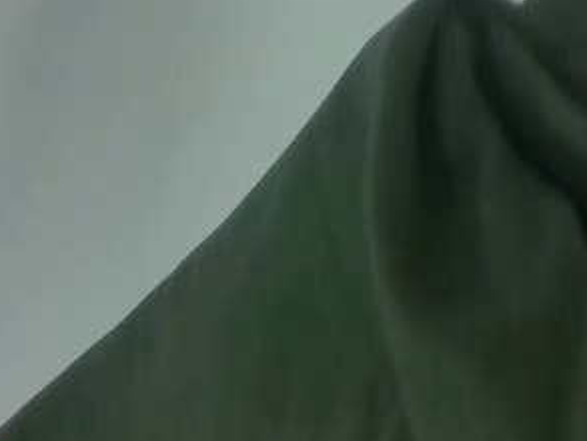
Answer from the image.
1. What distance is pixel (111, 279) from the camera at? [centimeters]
57.3 cm
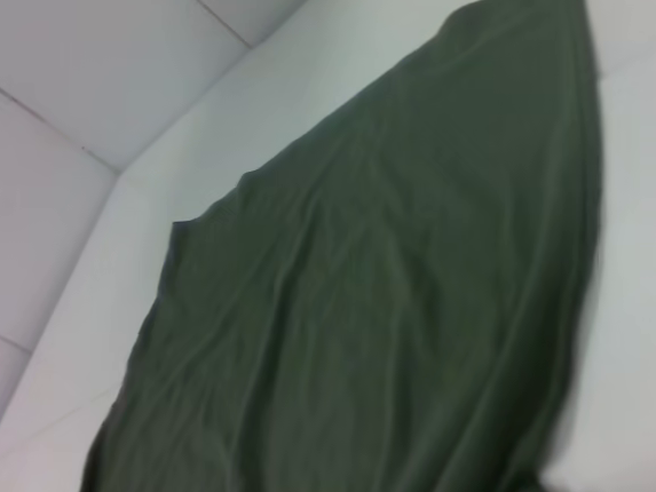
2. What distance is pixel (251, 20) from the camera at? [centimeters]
104.1 cm
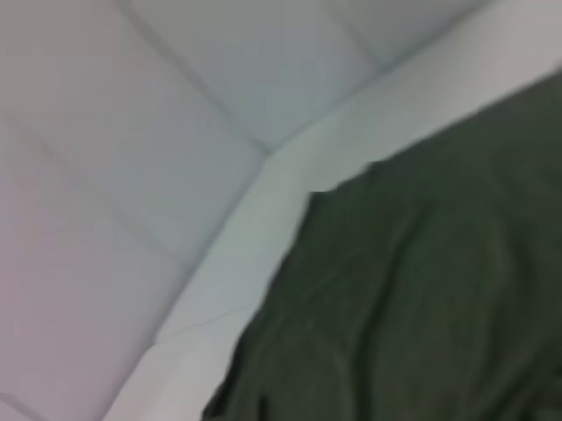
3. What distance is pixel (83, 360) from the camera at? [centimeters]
96.5 cm
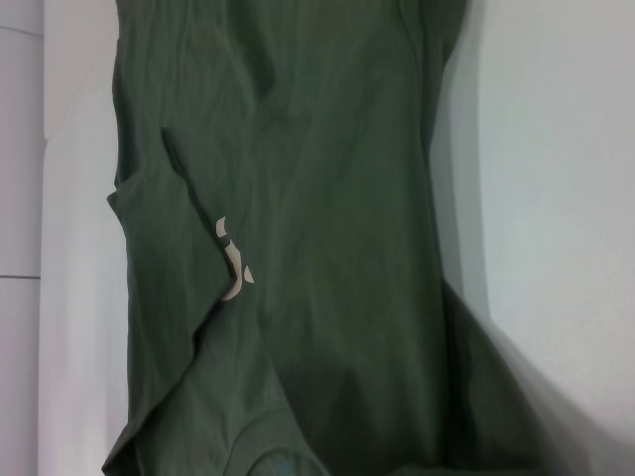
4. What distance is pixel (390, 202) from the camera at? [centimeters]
25.5 cm
